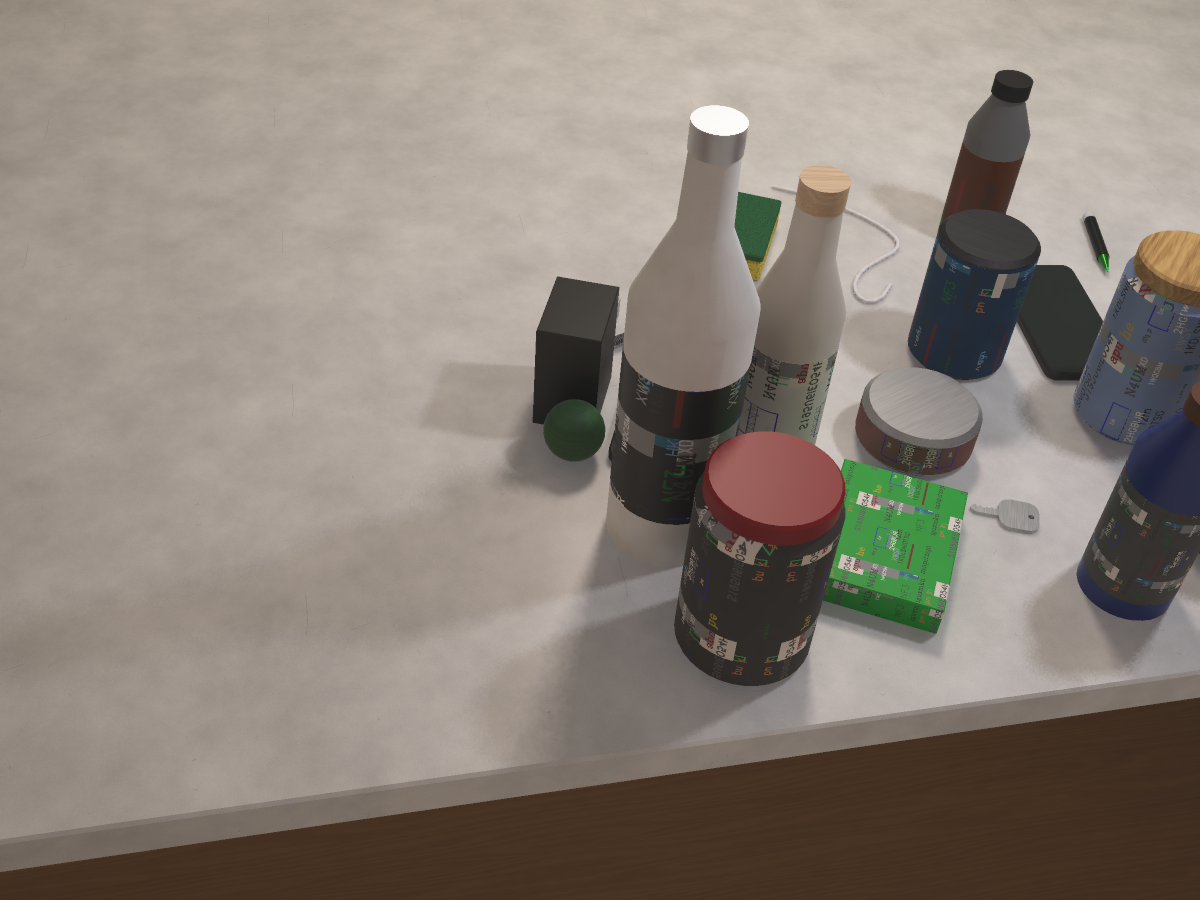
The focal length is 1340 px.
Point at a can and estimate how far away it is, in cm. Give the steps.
Location: (918, 421)
Opposite edges: (860, 402), (975, 440)
Size in the image = sqrt((975 - 860)**2 + (440 - 402)**2) = 121 px
Real size ~ 8.3 cm
Distance from the camera = focal length * real size / size in the image = 1340 * 8.3 / 121 = 91.9 cm
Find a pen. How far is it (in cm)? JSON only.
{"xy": [1096, 239], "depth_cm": 116.0}
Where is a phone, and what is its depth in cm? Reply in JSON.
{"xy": [1059, 322], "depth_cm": 107.1}
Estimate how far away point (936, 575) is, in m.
0.845
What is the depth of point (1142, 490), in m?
0.799
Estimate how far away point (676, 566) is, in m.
0.866
